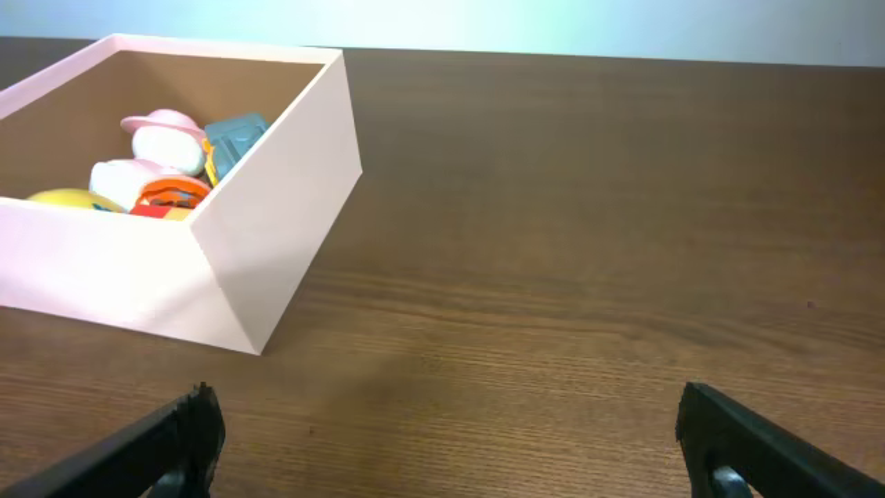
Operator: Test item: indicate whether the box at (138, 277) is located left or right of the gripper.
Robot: Left!
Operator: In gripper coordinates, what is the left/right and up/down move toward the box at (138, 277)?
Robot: Left: 150 mm; down: 34 mm.
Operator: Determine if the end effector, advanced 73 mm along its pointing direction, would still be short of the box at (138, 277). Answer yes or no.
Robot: Yes.
